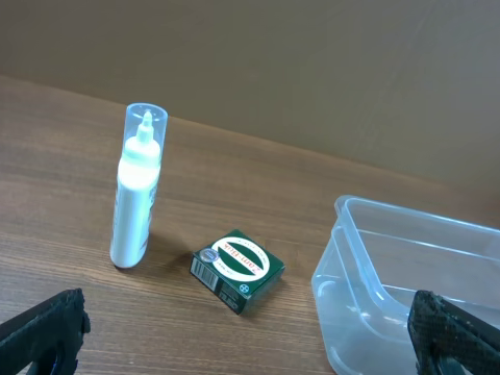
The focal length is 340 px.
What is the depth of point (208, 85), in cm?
56.8
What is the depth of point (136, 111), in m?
0.247
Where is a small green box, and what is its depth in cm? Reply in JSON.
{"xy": [235, 267], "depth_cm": 30.0}
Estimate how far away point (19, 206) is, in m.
0.322
